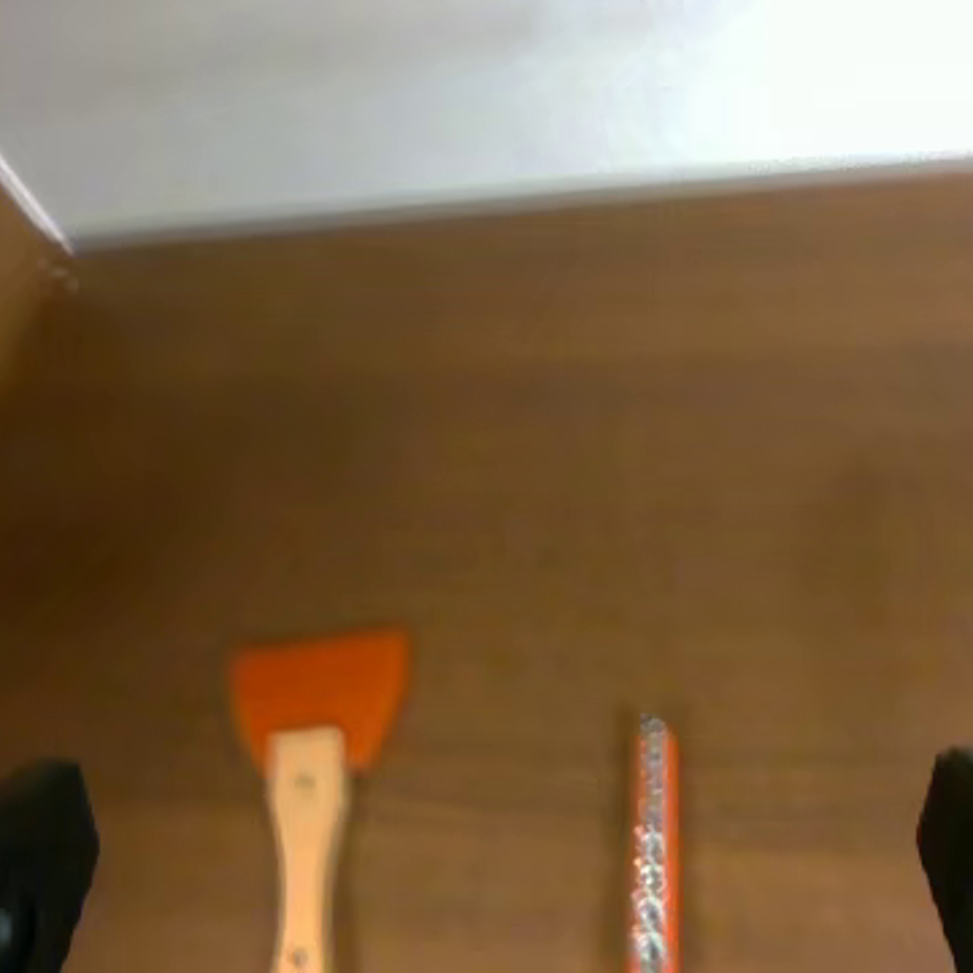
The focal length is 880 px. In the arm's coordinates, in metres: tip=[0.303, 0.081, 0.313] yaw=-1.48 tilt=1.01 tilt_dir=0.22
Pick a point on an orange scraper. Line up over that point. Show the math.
Orange scraper: at (314, 687)
Going straight down, the gripper lands at: (657, 962)
Error right in the image ≈ -0.167 m
Error up in the image ≈ 0.127 m
Image right, in the arm's axes = (cos(yaw), sin(yaw)) = (cos(-1.48), sin(-1.48)) = (0.091, -0.996)
Image up, in the arm's axes = (-sin(yaw), cos(yaw)) = (0.996, 0.091)
Move = error right * image right + error up * image up = -0.167 * (0.091, -0.996) + 0.127 * (0.996, 0.091) = (0.111, 0.178) m
Goal = tip + move = (0.303, 0.081) + (0.111, 0.178) = (0.414, 0.259) m
Distance to move = sqrt(0.111^2 + 0.178^2) = 0.210 m
Lined up to begin with (within 0.02 m)? 0.210 >= 0.02, so no
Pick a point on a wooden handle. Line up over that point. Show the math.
Wooden handle: at (309, 771)
Going straight down, the gripper lands at: (657, 962)
Error right in the image ≈ -0.159 m
Error up in the image ≈ 0.081 m
Image right, in the arm's axes = (cos(yaw), sin(yaw)) = (cos(-1.48), sin(-1.48)) = (0.091, -0.996)
Image up, in the arm's axes = (-sin(yaw), cos(yaw)) = (0.996, 0.091)
Move = error right * image right + error up * image up = -0.159 * (0.091, -0.996) + 0.081 * (0.996, 0.091) = (0.066, 0.166) m
Goal = tip + move = (0.303, 0.081) + (0.066, 0.166) = (0.369, 0.247) m
Distance to move = sqrt(0.066^2 + 0.166^2) = 0.179 m
Lined up to begin with (within 0.02 m)? 0.179 >= 0.02, so no
